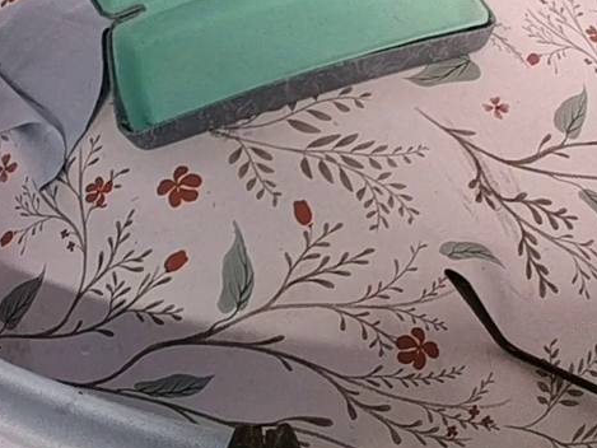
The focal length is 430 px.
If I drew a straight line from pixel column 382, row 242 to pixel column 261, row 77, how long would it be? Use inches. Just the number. 3.3
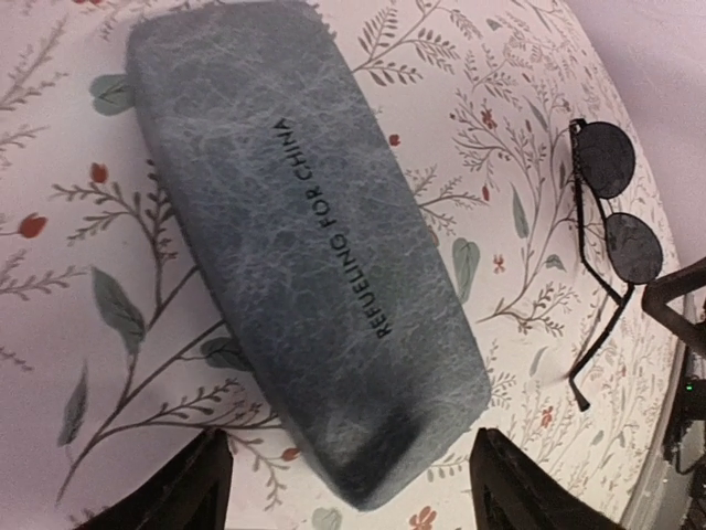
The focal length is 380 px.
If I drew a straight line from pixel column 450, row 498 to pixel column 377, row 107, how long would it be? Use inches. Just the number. 7.3
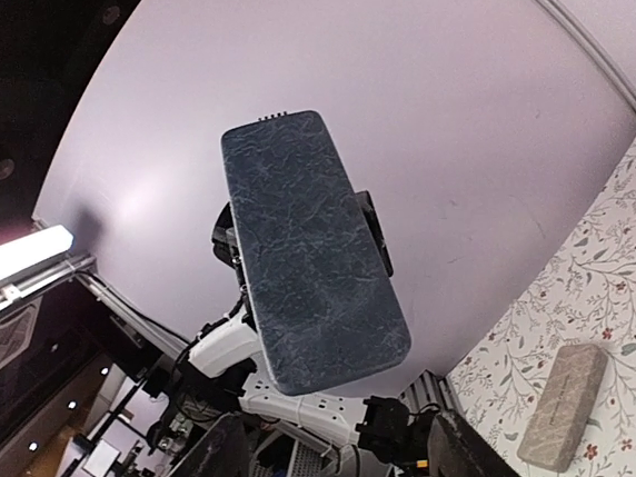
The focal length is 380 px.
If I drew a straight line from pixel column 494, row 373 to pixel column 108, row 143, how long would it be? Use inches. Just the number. 33.2
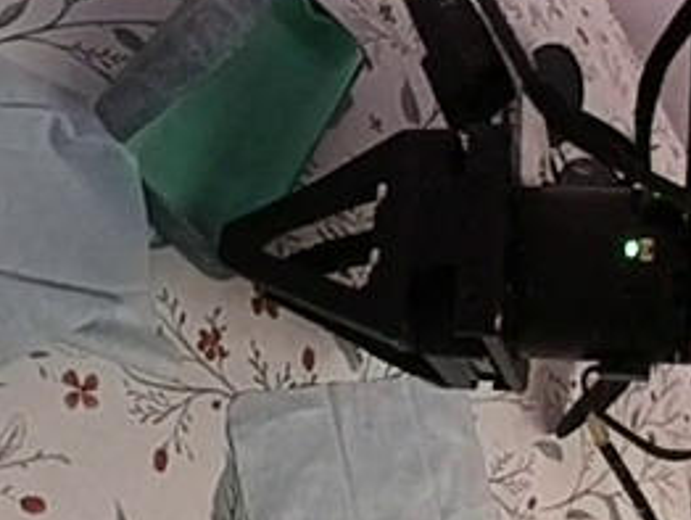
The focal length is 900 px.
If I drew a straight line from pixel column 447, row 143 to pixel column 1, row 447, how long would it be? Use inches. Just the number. 6.4
